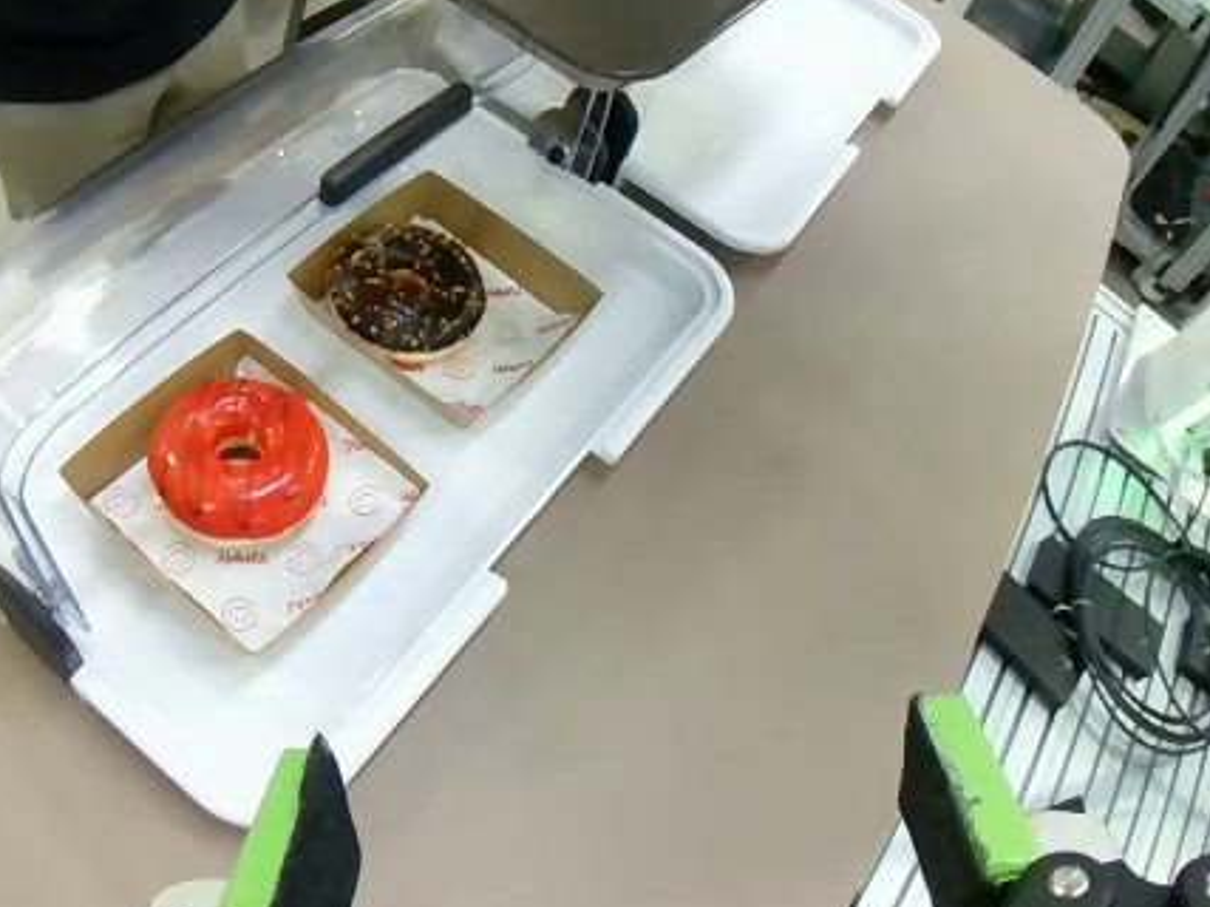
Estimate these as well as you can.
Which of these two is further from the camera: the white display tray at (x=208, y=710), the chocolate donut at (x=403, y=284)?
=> the chocolate donut
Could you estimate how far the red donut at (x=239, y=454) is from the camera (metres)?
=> 0.511 metres
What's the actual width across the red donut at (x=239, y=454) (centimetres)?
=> 9.2 centimetres
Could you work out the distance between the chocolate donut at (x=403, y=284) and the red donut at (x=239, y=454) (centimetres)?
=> 14.8 centimetres
